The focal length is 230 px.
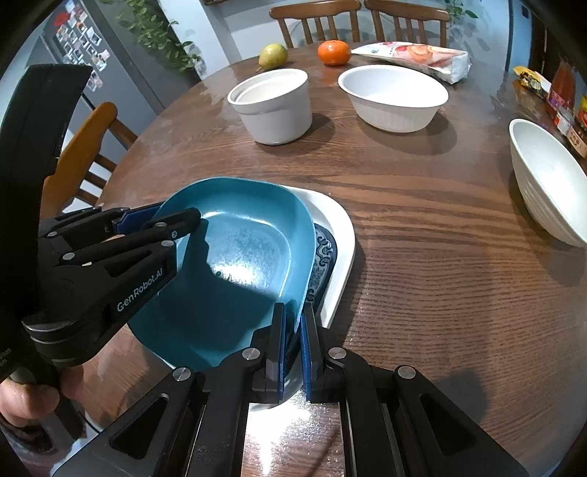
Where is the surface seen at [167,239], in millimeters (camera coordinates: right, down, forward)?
(-73, -7, 118)

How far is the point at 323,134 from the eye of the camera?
0.709 feet

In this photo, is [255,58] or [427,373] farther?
[255,58]

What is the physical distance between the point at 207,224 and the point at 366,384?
154 millimetres

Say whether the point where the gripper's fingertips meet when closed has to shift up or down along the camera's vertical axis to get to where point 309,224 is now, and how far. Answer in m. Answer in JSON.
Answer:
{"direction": "up", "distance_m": 0.052}

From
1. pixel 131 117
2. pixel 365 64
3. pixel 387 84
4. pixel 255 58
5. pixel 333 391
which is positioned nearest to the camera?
pixel 333 391

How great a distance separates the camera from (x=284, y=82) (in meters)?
0.202

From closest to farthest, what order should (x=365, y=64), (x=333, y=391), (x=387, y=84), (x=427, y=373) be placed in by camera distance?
1. (x=333, y=391)
2. (x=427, y=373)
3. (x=387, y=84)
4. (x=365, y=64)

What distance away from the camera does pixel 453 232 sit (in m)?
0.139

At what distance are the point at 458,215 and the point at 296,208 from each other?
0.130m

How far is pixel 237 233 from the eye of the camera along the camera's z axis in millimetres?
163

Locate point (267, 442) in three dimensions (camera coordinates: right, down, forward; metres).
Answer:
(-0.016, 0.126, 0.108)

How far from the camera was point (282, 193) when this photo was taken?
5.76 inches

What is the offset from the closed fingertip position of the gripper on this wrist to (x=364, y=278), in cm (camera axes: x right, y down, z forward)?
(4.7, -1.8, 1.4)

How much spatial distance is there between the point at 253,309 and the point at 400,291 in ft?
0.316

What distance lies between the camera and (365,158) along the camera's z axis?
0.188 metres

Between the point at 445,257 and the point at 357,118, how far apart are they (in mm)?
181

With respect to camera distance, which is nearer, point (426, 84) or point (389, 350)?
point (389, 350)

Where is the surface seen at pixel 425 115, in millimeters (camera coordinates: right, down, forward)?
(122, -124, 153)

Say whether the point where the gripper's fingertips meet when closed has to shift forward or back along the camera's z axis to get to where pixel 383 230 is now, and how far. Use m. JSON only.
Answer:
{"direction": "forward", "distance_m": 0.025}

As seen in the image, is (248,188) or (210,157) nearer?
(248,188)

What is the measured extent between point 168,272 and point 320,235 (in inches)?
3.53

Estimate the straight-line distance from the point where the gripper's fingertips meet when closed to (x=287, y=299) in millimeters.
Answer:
9

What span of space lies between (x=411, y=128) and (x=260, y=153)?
6.24 inches

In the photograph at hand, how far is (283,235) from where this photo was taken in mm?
155

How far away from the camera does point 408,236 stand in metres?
0.148

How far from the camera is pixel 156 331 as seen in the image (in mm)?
131
